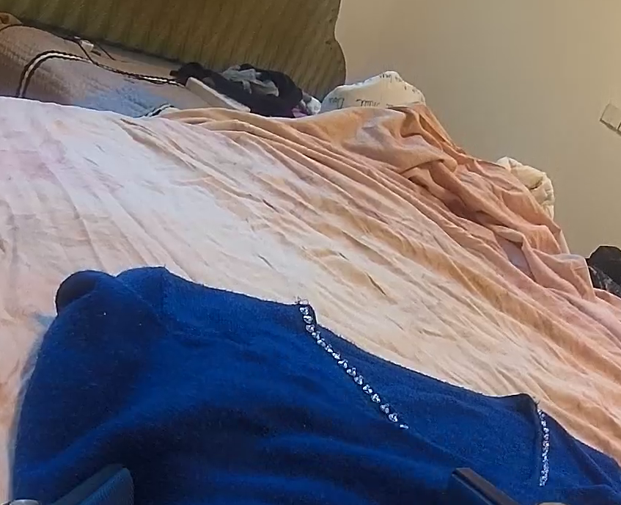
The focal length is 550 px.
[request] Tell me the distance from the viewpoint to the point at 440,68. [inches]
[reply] Roughly 93.7 in.
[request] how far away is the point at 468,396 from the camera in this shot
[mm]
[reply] Roughly 325 mm.
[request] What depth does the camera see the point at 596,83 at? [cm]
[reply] Roughly 208.0 cm.
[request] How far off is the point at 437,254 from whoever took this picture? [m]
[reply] Roughly 0.601 m.
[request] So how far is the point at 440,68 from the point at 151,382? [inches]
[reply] Roughly 97.3 in.
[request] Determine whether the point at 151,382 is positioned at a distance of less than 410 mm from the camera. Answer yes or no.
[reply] Yes.
